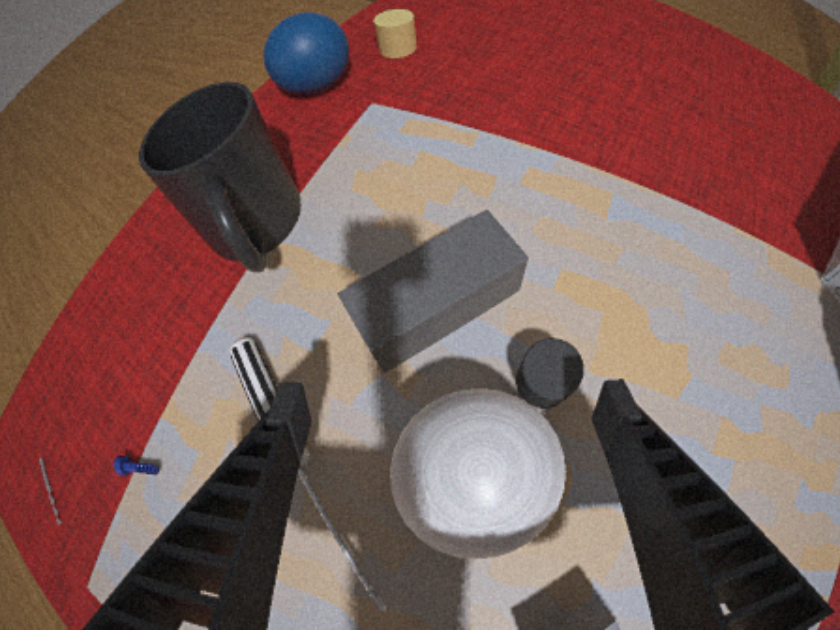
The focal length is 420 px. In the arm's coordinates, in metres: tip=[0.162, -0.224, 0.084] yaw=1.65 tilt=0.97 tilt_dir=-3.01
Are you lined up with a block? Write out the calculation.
Block: at (435, 289)
Going straight down, the gripper lands at: (456, 422)
Offset right in the image ≈ -0.008 m
Offset up in the image ≈ 0.055 m
Image right, in the arm's axes = (cos(yaw), sin(yaw)) = (cos(1.65), sin(1.65)) = (-0.079, 0.997)
Image up, in the arm's axes = (-sin(yaw), cos(yaw)) = (-0.997, -0.079)
Move = offset right · image right + offset up · image up = -0.008 · (-0.079, 0.997) + 0.055 · (-0.997, -0.079) = (-0.054, -0.012) m
Goal = tip + move = (0.162, -0.224) + (-0.054, -0.012) = (0.108, -0.236) m
Length of the move = √((-0.054)² + (-0.012)²) = 0.055 m
Lined up (within 0.02 m)? 0.055 ≥ 0.02, so no
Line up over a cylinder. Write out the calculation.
Cylinder: at (550, 374)
Going straight down, the gripper lands at: (456, 422)
Offset right in the image ≈ 0.041 m
Offset up in the image ≈ 0.018 m
Image right, in the arm's axes = (cos(yaw), sin(yaw)) = (cos(1.65), sin(1.65)) = (-0.079, 0.997)
Image up, in the arm's axes = (-sin(yaw), cos(yaw)) = (-0.997, -0.079)
Move = offset right · image right + offset up · image up = 0.041 · (-0.079, 0.997) + 0.018 · (-0.997, -0.079) = (-0.021, 0.039) m
Goal = tip + move = (0.162, -0.224) + (-0.021, 0.039) = (0.141, -0.185) m
Length of the move = √((-0.021)² + 0.039²) = 0.044 m
Lined up already (within 0.02 m)? 0.044 ≥ 0.02, so no
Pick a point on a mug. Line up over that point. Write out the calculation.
Mug: at (231, 165)
Going straight down, the gripper lands at: (456, 422)
Offset right in the image ≈ -0.102 m
Offset up in the image ≈ 0.105 m
Image right, in the arm's axes = (cos(yaw), sin(yaw)) = (cos(1.65), sin(1.65)) = (-0.079, 0.997)
Image up, in the arm's axes = (-sin(yaw), cos(yaw)) = (-0.997, -0.079)
Move = offset right · image right + offset up · image up = -0.102 · (-0.079, 0.997) + 0.105 · (-0.997, -0.079) = (-0.097, -0.110) m
Goal = tip + move = (0.162, -0.224) + (-0.097, -0.110) = (0.065, -0.334) m
Length of the move = √((-0.097)² + (-0.110)²) = 0.147 m
Lined up already (within 0.02 m)? 0.147 ≥ 0.02, so no
